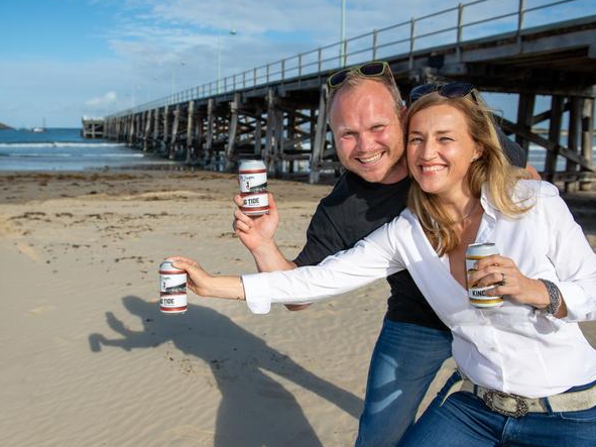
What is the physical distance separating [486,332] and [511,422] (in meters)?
0.32

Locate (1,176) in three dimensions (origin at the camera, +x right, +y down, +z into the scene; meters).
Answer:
(-11.52, -1.84, 21.79)

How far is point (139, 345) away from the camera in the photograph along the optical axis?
5.31m

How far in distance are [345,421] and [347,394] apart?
1.30 feet

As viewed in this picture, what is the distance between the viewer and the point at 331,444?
377 cm

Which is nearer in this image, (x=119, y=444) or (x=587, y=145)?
(x=119, y=444)

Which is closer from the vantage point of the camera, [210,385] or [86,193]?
[210,385]

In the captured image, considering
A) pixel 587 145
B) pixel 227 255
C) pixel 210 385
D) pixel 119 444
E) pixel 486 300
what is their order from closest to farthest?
1. pixel 486 300
2. pixel 119 444
3. pixel 210 385
4. pixel 227 255
5. pixel 587 145

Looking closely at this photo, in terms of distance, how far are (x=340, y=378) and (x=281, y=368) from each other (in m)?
0.53

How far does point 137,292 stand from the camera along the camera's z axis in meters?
6.80

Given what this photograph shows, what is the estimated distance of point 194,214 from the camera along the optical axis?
41.1 ft

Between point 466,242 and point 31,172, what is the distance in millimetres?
25545

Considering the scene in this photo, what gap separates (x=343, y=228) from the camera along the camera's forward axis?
8.94 feet

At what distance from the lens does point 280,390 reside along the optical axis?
4464 mm

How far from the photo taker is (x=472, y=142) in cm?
219

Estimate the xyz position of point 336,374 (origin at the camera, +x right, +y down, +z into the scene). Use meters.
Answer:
(0.32, 1.28, 4.76)

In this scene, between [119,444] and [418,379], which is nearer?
[418,379]

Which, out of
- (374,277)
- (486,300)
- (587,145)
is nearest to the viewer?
(486,300)

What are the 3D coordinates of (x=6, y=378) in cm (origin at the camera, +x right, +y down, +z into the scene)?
(-237, 126, 457)

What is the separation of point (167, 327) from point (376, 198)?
3721 millimetres

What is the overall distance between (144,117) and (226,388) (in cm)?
5405

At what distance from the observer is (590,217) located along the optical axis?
38.4 feet

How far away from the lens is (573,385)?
1.94 metres
